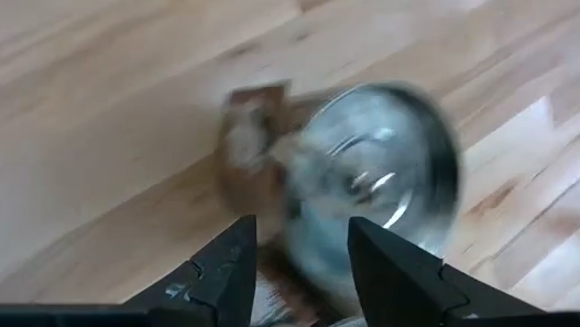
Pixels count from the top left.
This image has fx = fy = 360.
The estimated depth of point (569,178) from the camera is 32.4 cm.
The estimated depth of point (409,19) from the camera is 24.2 cm.
The estimated depth of point (453,180) from the camera is 15.6 cm.
The estimated depth of point (426,21) from the camera is 24.6 cm.
The estimated depth of point (423,0) from the camera is 24.4 cm.
The estimated depth of point (369,119) from the camera is 14.2 cm.
